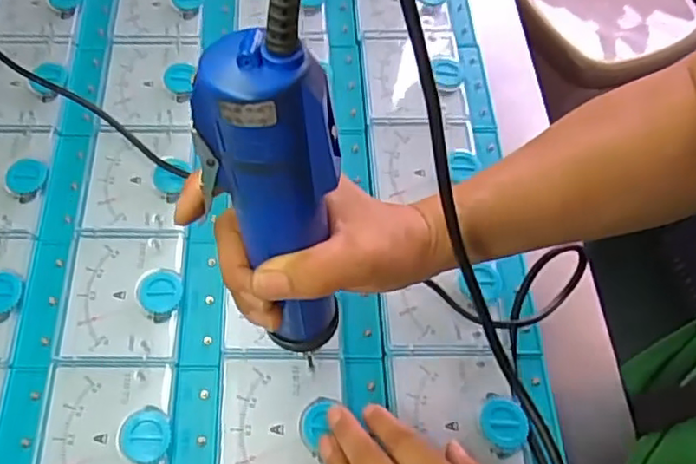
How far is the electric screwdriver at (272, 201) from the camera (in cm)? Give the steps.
Opposite edges: (246, 29), (303, 350)
True size parallel to the image plane ~ 14.8 cm
Apparent size = sqrt((303 - 246)**2 + (350 - 29)**2) = 326 px
Focal length ~ 610 px
Depth = focal length * true size / apparent size = 610 * 14.8 / 326 = 27.7 cm
